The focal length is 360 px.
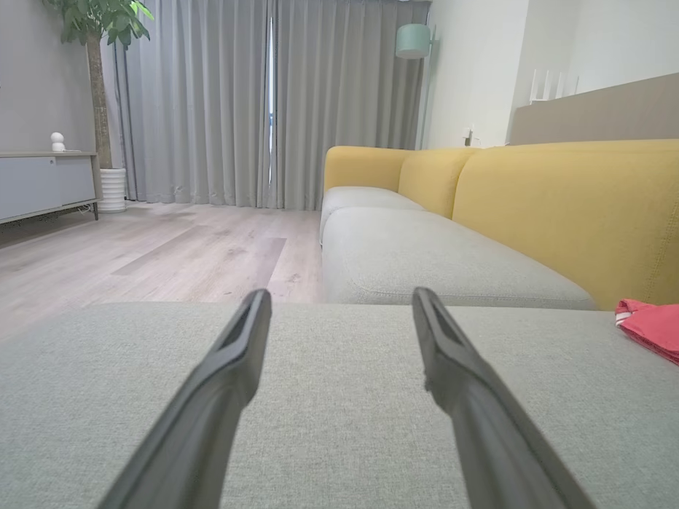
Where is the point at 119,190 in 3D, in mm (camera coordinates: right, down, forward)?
(-1870, -545, 3014)

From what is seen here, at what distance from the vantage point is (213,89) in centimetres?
352.5

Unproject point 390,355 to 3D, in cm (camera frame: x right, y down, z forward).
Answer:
(5.3, 10.5, 36.3)

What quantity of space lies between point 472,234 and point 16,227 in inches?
110.62

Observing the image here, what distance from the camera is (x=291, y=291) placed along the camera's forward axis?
1547 millimetres

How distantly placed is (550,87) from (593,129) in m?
0.64

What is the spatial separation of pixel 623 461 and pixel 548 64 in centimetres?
206.8

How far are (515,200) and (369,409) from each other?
1.11 meters

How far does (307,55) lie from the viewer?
3.49 m

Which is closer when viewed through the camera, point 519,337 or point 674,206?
point 519,337

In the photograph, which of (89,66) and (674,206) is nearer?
(674,206)

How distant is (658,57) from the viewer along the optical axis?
131.1 cm

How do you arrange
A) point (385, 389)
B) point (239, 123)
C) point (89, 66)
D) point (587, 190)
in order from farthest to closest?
1. point (239, 123)
2. point (89, 66)
3. point (587, 190)
4. point (385, 389)

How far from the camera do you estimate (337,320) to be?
448 mm

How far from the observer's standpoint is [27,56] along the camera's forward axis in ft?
7.72

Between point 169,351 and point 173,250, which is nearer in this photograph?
point 169,351

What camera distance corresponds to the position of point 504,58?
1.94 meters

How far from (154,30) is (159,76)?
0.39 m

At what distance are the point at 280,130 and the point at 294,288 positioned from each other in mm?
2522

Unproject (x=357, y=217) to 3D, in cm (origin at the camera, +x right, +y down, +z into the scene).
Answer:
(6.7, -13.9, 135.3)

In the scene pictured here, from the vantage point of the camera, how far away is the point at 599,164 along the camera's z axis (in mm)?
850

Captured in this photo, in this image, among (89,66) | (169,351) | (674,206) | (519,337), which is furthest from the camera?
(89,66)

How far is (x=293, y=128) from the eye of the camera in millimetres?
3646
